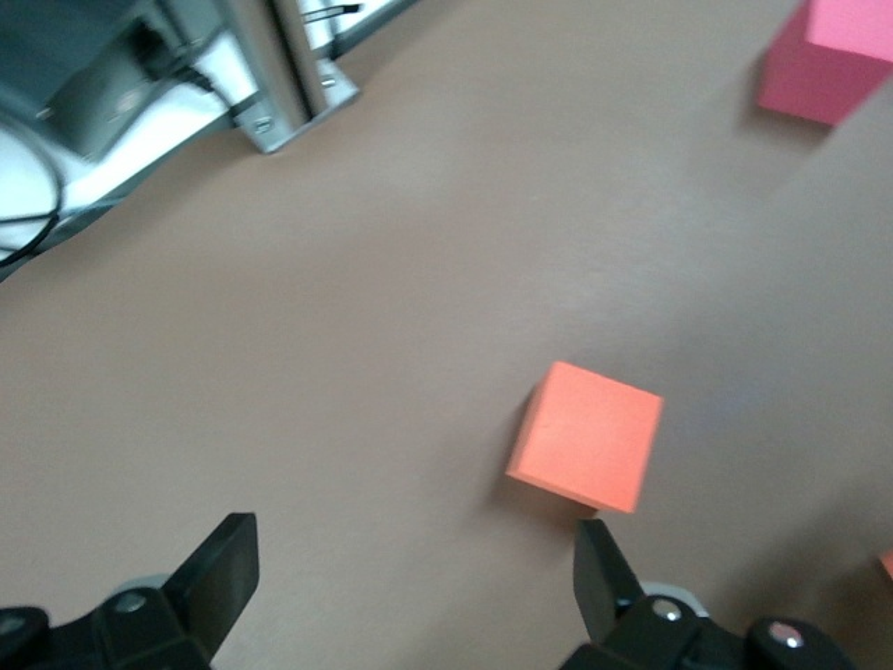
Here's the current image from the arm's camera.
If you numbered the orange block at pixel x=590, y=425 and the pink cube at pixel x=829, y=59 from right to left, which would get number 1: the orange block at pixel x=590, y=425 or the pink cube at pixel x=829, y=59?

the pink cube

Suppose the orange block at pixel x=590, y=425 is to be moved into the pink cube at pixel x=829, y=59's column of the photo. Is the needed shift toward the right?

yes

If the picture were flipped upside down, would the pink cube at pixel x=829, y=59 be above the orange block at pixel x=590, y=425?

no

